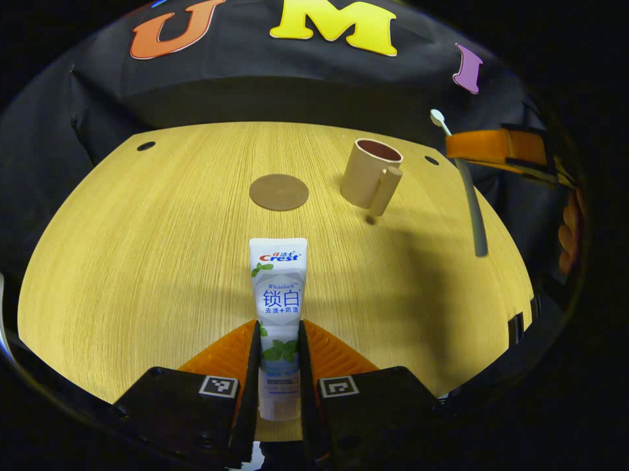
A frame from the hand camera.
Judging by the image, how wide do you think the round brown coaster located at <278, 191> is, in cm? Close to 9.2 cm.
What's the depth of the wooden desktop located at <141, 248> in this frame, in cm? I'd say 23.0 cm.
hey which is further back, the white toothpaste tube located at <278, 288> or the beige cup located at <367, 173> the beige cup
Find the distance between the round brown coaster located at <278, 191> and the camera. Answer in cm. Roughly 31.4 cm.
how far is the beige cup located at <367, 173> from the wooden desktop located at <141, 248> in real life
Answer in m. About 0.328 m, straight-line.
